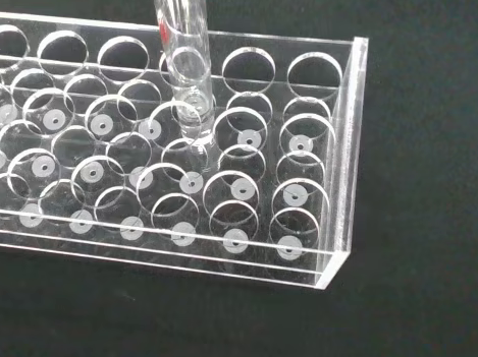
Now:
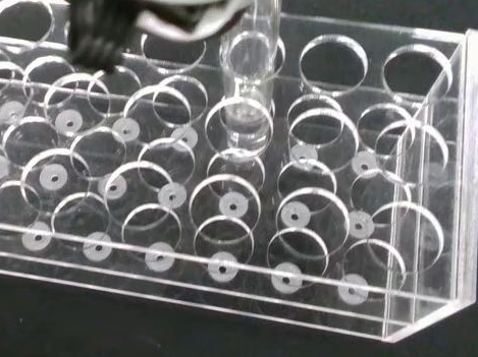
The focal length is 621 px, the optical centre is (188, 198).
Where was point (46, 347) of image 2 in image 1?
[44, 304]
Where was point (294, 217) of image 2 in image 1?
[242, 191]
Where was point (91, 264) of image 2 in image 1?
[76, 237]
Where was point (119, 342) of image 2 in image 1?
[102, 298]
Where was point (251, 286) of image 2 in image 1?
[206, 249]
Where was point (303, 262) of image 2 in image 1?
[249, 228]
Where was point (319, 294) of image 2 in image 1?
[262, 254]
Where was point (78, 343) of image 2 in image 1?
[69, 300]
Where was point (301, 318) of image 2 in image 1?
[248, 273]
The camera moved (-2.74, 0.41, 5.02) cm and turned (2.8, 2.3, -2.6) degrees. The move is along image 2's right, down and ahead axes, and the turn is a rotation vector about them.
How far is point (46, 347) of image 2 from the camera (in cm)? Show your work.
Same point in image 1: (44, 304)
Lens distortion: small
Without the rotation = (44, 304) rotated by (-2.8, -2.3, 2.6) degrees = (11, 329)
Disparity in x = 11 - 46 = -35 px
Pixels from centre = 11 - 188 = -177 px
Depth = (focal length * move right - pixels from centre * move ahead) / disparity = (621 * (-2.74) - (-177) * 5.02) / (-35) = (-1701.54 - (-888.54)) / (-35) = -813 / (-35) = 23.2 cm
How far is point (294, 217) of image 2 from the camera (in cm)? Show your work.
Same point in image 1: (242, 191)
Lens distortion: small
Without the rotation = (242, 191) rotated by (-2.8, -2.3, 2.6) degrees = (217, 223)
Disparity in x = 217 - 294 = -77 px
Pixels from centre = 217 - 188 = 29 px
Depth = (focal length * move right - pixels from centre * move ahead) / disparity = (621 * (-2.74) - 29 * 5.02) / (-77) = (-1701.54 - 145.58) / (-77) = -1847.12 / (-77) = 24.0 cm
